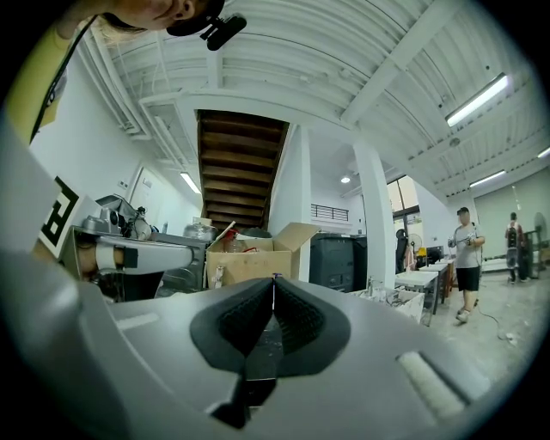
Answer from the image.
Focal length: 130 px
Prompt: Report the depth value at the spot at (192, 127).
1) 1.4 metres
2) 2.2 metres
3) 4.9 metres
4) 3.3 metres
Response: 1)

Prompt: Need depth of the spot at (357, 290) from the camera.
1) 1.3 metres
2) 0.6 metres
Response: 1)

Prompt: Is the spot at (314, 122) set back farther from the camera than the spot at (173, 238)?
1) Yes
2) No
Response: 1)

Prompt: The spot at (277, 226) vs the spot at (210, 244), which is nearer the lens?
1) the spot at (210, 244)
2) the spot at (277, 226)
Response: 1)

